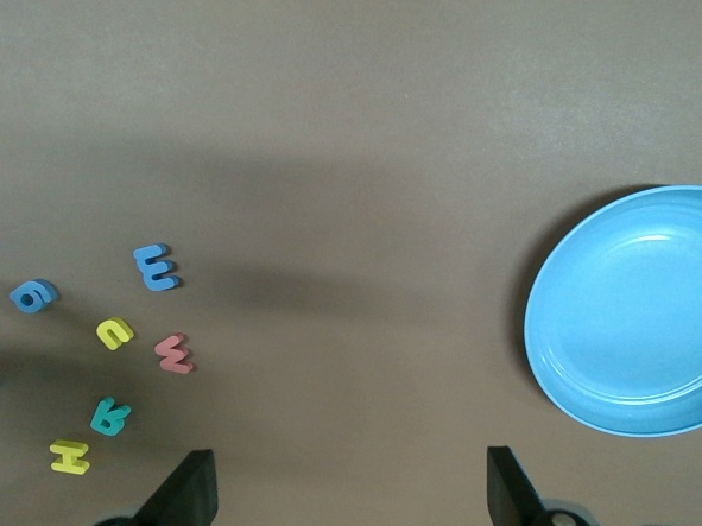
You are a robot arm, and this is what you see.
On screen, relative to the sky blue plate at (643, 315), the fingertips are lower.
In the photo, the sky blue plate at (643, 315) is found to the right of the gripper.
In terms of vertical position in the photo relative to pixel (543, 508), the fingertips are further up.
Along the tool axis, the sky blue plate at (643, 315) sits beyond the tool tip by 19 centimeters.
